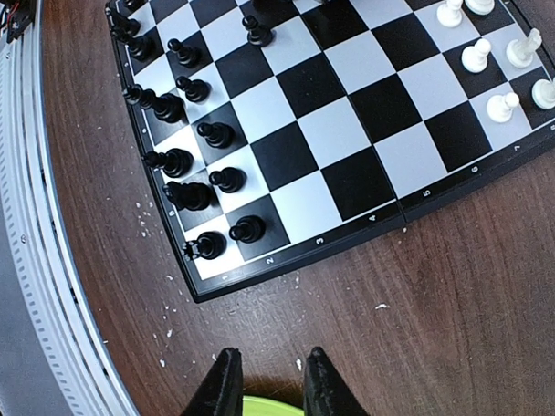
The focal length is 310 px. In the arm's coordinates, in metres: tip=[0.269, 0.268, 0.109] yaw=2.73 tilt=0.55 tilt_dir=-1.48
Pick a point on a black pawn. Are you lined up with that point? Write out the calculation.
Black pawn: at (247, 231)
Spot straight below the gripper: (316, 290)
Gap right in the picture: about -0.035 m
Gap up in the picture: about 0.038 m
Picture right, in the arm's axes = (cos(yaw), sin(yaw)) = (cos(2.73), sin(2.73)) = (-0.916, 0.400)
Picture up, in the arm's axes = (-sin(yaw), cos(yaw)) = (-0.400, -0.916)
Move = gap right * picture right + gap up * picture up = -0.035 * (-0.916, 0.400) + 0.038 * (-0.400, -0.916) = (0.017, -0.049) m
Goal = tip + move = (0.269, 0.268) + (0.017, -0.049) = (0.286, 0.219) m
Distance to move = sqrt(0.017^2 + (-0.049)^2) = 0.052 m
Lined up (within 0.02 m)? 0.052 >= 0.02, so no
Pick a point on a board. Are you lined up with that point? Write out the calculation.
Board: at (357, 117)
Spot straight below the gripper: (316, 290)
Gap right in the picture: about 0.028 m
Gap up in the picture: about 0.100 m
Picture right, in the arm's axes = (cos(yaw), sin(yaw)) = (cos(2.73), sin(2.73)) = (-0.916, 0.400)
Picture up, in the arm's axes = (-sin(yaw), cos(yaw)) = (-0.400, -0.916)
Move = gap right * picture right + gap up * picture up = 0.028 * (-0.916, 0.400) + 0.100 * (-0.400, -0.916) = (-0.066, -0.080) m
Goal = tip + move = (0.269, 0.268) + (-0.066, -0.080) = (0.203, 0.188) m
Distance to move = sqrt((-0.066)^2 + (-0.080)^2) = 0.104 m
Lined up (within 0.02 m)? 0.104 >= 0.02, so no
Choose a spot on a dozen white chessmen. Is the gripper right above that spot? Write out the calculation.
Dozen white chessmen: at (521, 50)
Spot straight below the gripper: (316, 290)
Gap right in the picture: about 0.131 m
Gap up in the picture: about 0.134 m
Picture right, in the arm's axes = (cos(yaw), sin(yaw)) = (cos(2.73), sin(2.73)) = (-0.916, 0.400)
Picture up, in the arm's axes = (-sin(yaw), cos(yaw)) = (-0.400, -0.916)
Move = gap right * picture right + gap up * picture up = 0.131 * (-0.916, 0.400) + 0.134 * (-0.400, -0.916) = (-0.174, -0.070) m
Goal = tip + move = (0.269, 0.268) + (-0.174, -0.070) = (0.095, 0.198) m
Distance to move = sqrt((-0.174)^2 + (-0.070)^2) = 0.188 m
Lined up (within 0.02 m)? 0.188 >= 0.02, so no
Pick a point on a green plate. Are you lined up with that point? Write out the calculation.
Green plate: at (256, 406)
Spot straight below the gripper: (316, 290)
Gap right in the picture: about -0.041 m
Gap up in the picture: about -0.091 m
Picture right, in the arm's axes = (cos(yaw), sin(yaw)) = (cos(2.73), sin(2.73)) = (-0.916, 0.400)
Picture up, in the arm's axes = (-sin(yaw), cos(yaw)) = (-0.400, -0.916)
Move = gap right * picture right + gap up * picture up = -0.041 * (-0.916, 0.400) + (-0.091) * (-0.400, -0.916) = (0.074, 0.067) m
Goal = tip + move = (0.269, 0.268) + (0.074, 0.067) = (0.343, 0.335) m
Distance to move = sqrt(0.074^2 + 0.067^2) = 0.100 m
Lined up (within 0.02 m)? 0.100 >= 0.02, so no
